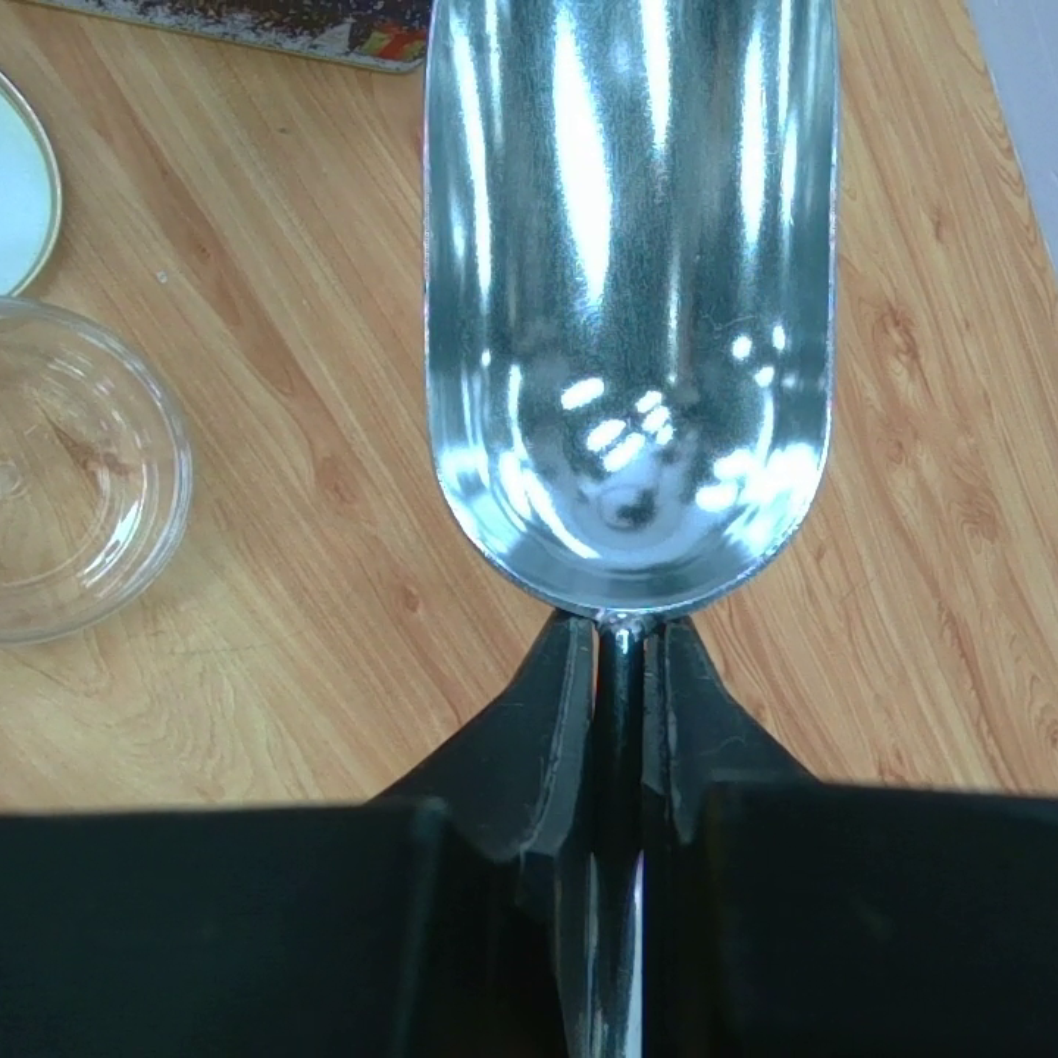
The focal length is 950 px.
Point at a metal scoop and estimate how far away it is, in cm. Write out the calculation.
Location: (629, 115)
Edge pixels: (462, 526), (797, 526)
Size in pixels = 797 − 462 = 335 px
True size ≈ 4.3 cm
Distance = focal length × true size ÷ size in pixels = 950 × 4.3 ÷ 335 = 12.2 cm
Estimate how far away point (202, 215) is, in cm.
29.9
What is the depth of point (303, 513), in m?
0.32
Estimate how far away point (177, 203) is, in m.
0.29
